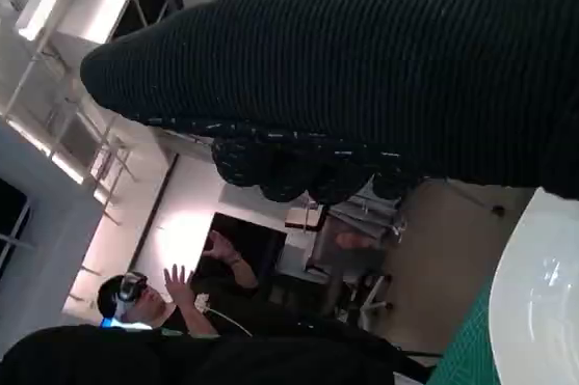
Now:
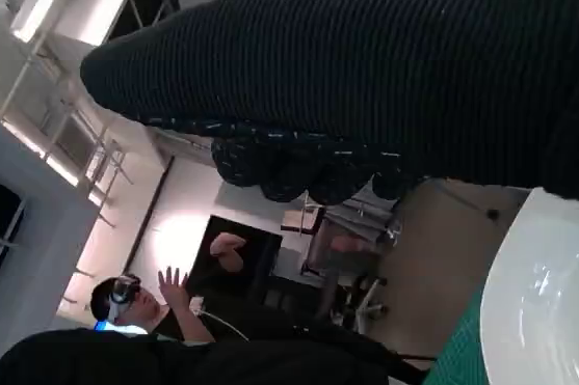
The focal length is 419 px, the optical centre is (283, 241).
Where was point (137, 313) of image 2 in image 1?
[144, 311]
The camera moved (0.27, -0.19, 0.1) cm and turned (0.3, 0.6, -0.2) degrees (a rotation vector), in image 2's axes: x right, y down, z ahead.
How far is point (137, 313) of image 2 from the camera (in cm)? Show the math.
In image 1: (144, 311)
Lens distortion: small
Corrected for the turn = (144, 311) rotated by (-0.3, -0.6, 0.2) degrees = (139, 313)
Parallax in x = 139 − 137 = 2 px, too small to triangulate
Depth by eye ≈ 118.9 cm
